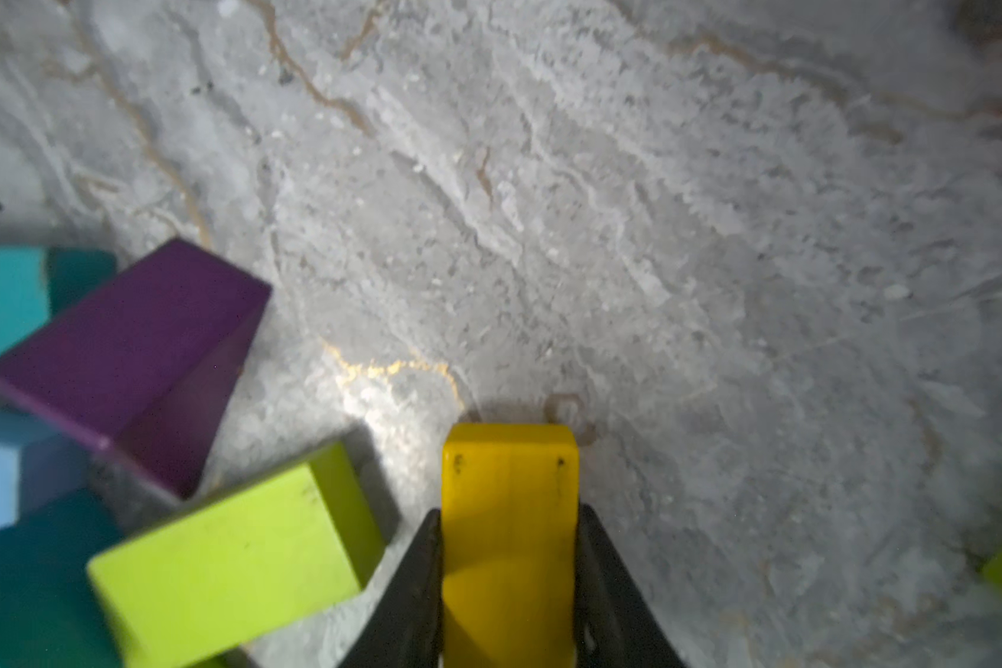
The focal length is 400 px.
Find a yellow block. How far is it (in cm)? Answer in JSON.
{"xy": [508, 468], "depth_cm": 8.1}
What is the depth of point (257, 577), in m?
0.087
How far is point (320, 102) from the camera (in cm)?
9.4
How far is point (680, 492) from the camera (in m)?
0.095
